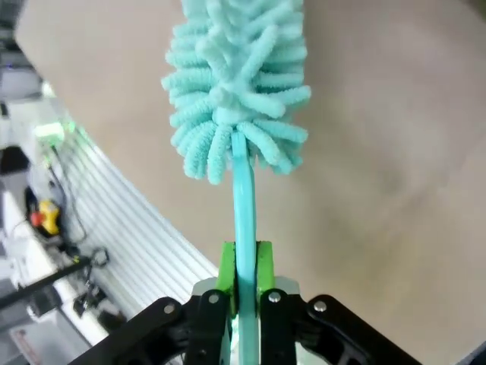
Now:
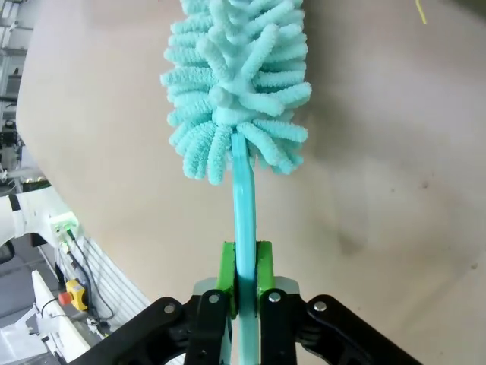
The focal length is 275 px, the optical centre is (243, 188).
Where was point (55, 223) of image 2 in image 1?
[40, 136]
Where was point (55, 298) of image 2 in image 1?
[26, 219]
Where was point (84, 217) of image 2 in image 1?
[86, 118]
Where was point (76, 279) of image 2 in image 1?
[51, 199]
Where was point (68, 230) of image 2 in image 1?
[52, 146]
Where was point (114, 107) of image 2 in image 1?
[144, 13]
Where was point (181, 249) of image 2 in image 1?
hidden
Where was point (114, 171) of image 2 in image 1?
[132, 70]
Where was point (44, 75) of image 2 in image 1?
out of view
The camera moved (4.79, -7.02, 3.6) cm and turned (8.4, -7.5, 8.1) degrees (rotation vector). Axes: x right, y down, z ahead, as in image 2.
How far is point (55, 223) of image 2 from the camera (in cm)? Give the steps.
Same point in image 1: (40, 136)
Lens distortion: too large to triangulate
Estimated depth ≈ 62.9 cm
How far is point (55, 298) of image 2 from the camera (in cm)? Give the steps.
Same point in image 1: (26, 219)
Lens distortion: too large to triangulate
Estimated depth ≈ 74.6 cm
